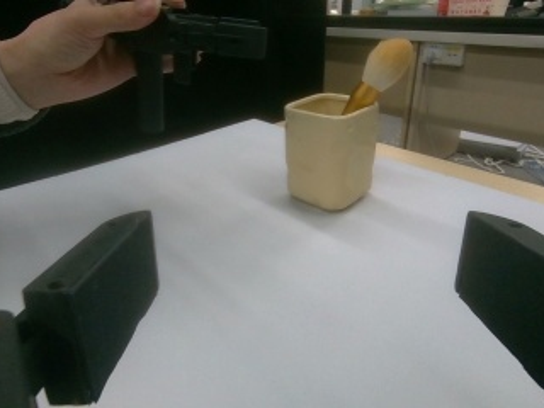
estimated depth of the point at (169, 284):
321 mm
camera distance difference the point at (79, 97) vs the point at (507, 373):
98 mm
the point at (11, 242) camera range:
389 mm
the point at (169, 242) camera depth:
377 mm
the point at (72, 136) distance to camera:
970 mm
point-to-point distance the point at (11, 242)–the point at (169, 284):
202 mm
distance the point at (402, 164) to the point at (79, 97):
404 mm
